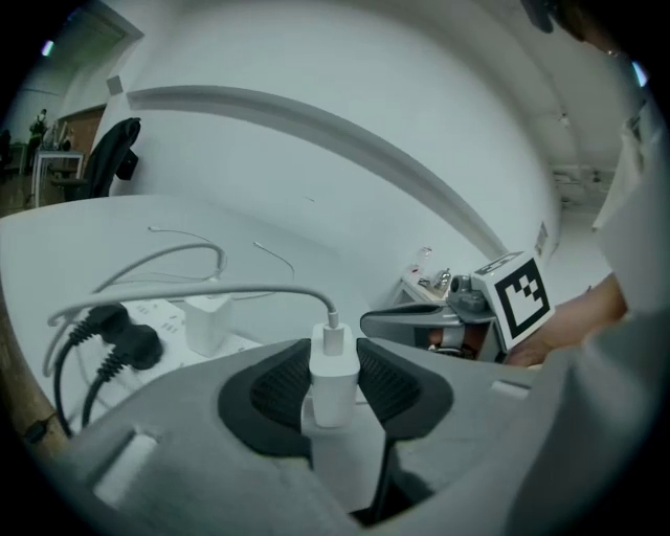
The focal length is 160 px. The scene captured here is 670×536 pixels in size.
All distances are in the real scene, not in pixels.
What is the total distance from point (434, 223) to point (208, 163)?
5.759 feet

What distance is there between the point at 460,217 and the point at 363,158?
919mm

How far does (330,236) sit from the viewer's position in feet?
3.524

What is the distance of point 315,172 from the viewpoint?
941 millimetres

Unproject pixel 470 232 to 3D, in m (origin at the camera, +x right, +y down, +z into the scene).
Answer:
(1.206, -0.294, 1.131)

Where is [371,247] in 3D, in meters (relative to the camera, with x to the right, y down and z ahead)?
(0.265, -0.134, 1.119)

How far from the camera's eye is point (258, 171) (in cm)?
90.3

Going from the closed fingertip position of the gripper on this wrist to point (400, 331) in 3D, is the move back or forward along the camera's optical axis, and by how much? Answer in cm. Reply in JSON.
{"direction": "forward", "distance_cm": 3.0}

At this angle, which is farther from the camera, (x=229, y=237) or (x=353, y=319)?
(x=229, y=237)

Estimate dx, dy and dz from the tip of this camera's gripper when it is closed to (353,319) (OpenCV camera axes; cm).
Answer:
(3.7, 7.4, 25.0)

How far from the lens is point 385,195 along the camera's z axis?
101.1cm

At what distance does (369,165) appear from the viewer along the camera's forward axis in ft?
3.098

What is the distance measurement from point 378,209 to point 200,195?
4.261 ft

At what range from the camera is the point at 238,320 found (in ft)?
0.699

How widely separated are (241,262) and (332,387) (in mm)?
375

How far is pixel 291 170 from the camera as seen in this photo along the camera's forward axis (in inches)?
36.36

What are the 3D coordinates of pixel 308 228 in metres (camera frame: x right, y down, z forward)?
(-0.178, -0.254, 1.050)

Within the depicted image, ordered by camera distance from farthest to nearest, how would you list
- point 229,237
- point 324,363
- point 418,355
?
point 229,237
point 324,363
point 418,355

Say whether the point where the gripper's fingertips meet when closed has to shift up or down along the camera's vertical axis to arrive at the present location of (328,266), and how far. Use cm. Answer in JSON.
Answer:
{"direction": "up", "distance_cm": 5.2}

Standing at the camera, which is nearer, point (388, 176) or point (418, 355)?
point (418, 355)

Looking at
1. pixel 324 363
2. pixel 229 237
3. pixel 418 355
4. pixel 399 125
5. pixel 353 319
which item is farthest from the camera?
pixel 399 125

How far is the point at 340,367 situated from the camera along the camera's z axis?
9.9 centimetres

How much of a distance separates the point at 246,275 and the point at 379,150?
109.7cm

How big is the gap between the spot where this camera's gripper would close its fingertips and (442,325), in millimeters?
86

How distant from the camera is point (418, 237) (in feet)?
3.676

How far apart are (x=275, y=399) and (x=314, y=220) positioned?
3.437ft

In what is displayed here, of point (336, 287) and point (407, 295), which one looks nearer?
point (336, 287)
